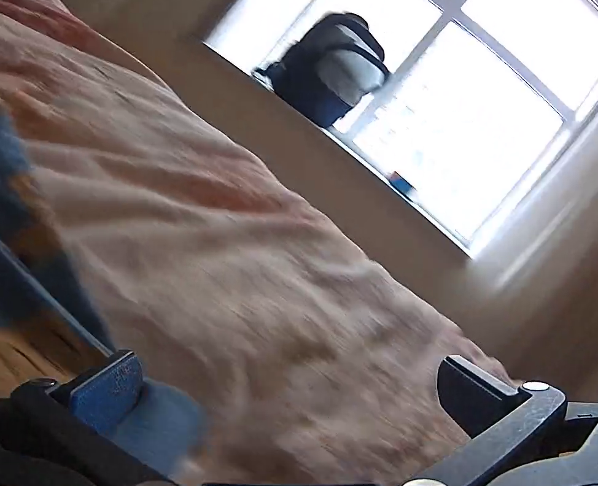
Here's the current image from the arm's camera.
**Question:** Is the camera more than 30 centimetres away from the surface at (253, 167)? (Y/N)
**Answer:** Y.

**Question:** The surface at (547, 117) — depth in cm?
**Answer:** About 206.8 centimetres.

**Question:** Could you estimate how far the surface at (216, 432) is from the camera in cm?
**Answer:** About 15.8 centimetres.

